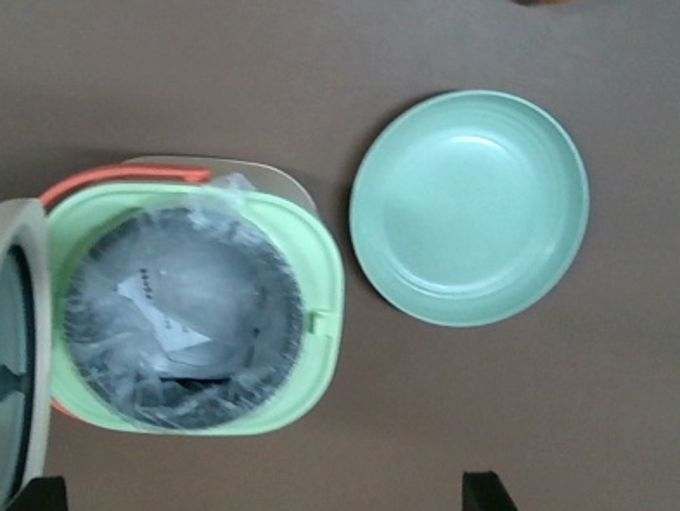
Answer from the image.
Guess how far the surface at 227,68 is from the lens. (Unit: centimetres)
I'd say 52 cm.
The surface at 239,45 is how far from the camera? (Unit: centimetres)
The camera is 52 cm from the surface at 239,45.
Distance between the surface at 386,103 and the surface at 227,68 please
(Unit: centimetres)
Roughly 13 cm.
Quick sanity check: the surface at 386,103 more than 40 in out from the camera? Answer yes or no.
No
